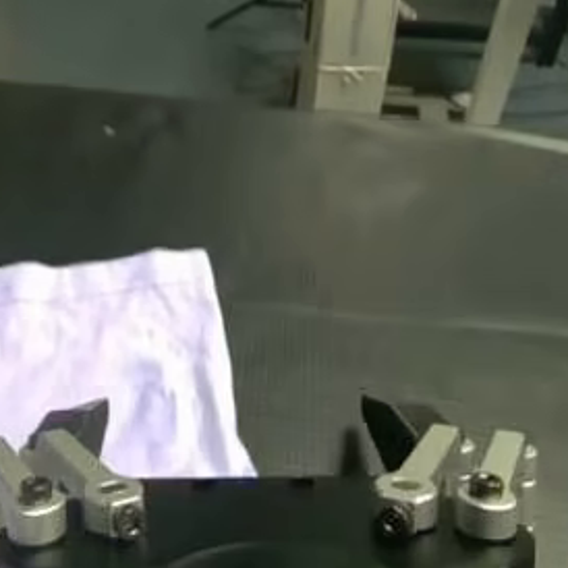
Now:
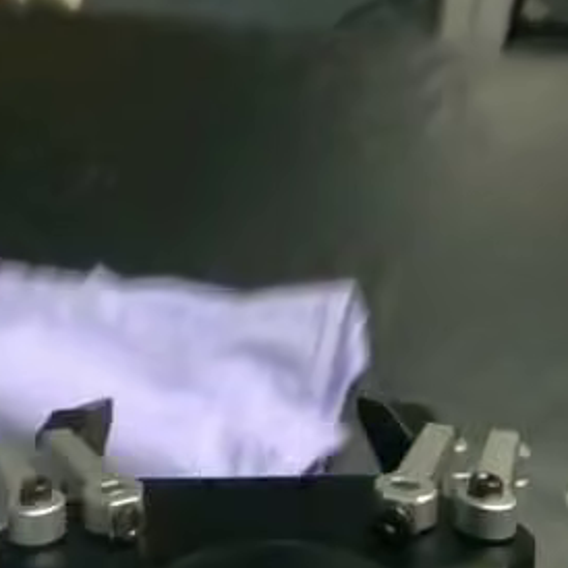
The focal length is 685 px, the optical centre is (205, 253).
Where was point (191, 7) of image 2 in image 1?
[41, 16]
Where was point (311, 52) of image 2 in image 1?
[144, 130]
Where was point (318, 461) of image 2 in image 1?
out of view
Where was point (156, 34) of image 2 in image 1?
out of view
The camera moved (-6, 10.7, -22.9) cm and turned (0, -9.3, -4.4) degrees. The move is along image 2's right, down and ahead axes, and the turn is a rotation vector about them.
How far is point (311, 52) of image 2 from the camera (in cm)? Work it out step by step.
Match in image 1: (144, 130)
Lens distortion: small
Without the rotation = (144, 130) rotated by (0, 9.3, 4.4) degrees = (265, 130)
Shift in y = 130 − 52 = 78 px
Pixels from centre = 130 − 253 = -123 px
Depth = (focal length × move down − pixels from centre × move ahead) ÷ shift = (685 × 10.7 − (-123) × (-22.9)) ÷ 78 = (7329.5 − 2816.7) ÷ 78 = 4512.8 ÷ 78 = 57.9 cm
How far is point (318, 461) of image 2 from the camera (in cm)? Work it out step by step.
Match in image 1: out of view, so can't triangulate
Estimated depth ≈ 29.2 cm
